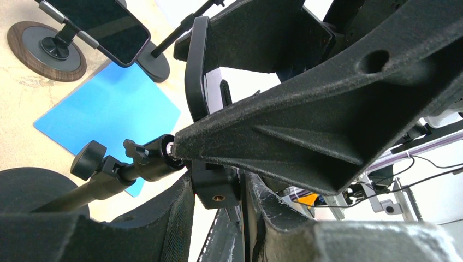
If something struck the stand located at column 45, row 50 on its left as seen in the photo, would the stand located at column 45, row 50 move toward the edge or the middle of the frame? the middle
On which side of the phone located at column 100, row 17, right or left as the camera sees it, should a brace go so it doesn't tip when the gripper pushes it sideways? left
